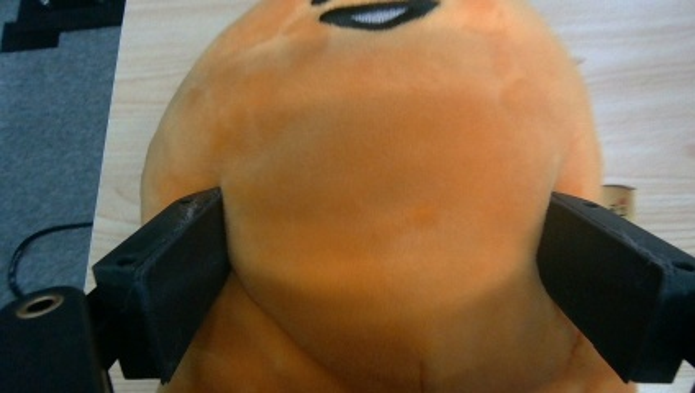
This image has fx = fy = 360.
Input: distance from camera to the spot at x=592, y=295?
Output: Around 3.0 inches.
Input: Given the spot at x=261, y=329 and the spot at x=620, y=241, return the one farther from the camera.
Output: The spot at x=261, y=329.
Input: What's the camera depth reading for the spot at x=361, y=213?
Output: Around 3.7 inches.
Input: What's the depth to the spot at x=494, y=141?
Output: Around 3.8 inches.
